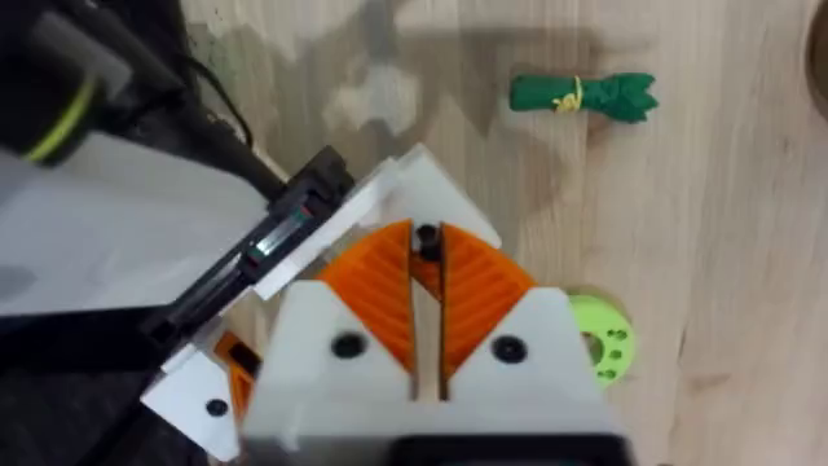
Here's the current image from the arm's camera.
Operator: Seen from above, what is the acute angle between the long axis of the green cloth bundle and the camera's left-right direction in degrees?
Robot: 0 deg
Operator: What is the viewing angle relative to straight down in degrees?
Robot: 20 deg
